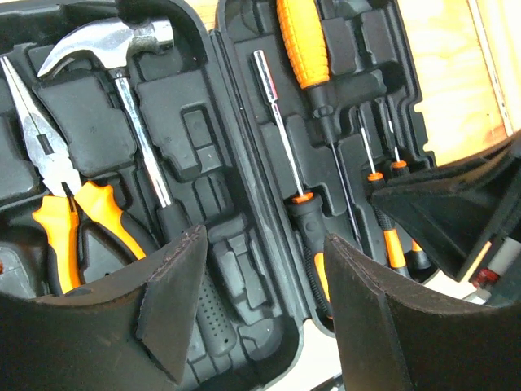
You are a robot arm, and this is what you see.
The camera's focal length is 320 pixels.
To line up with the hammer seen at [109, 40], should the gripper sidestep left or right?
left
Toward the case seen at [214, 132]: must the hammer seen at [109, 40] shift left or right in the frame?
right
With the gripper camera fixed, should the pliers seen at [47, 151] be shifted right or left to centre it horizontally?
right
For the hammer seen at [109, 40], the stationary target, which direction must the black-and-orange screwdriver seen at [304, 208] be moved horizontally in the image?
left
